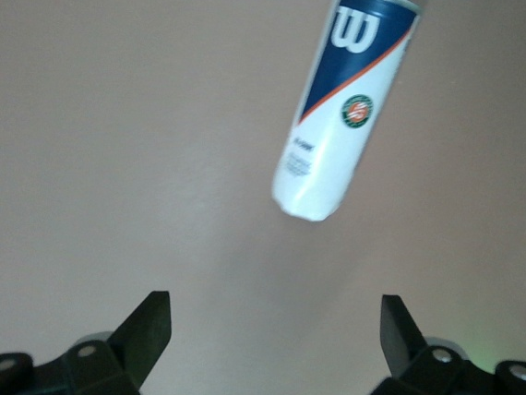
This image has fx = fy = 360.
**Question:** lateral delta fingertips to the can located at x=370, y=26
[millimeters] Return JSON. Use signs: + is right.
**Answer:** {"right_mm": 67}

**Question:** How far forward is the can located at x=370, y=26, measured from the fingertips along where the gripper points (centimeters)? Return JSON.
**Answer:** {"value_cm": 13.0}

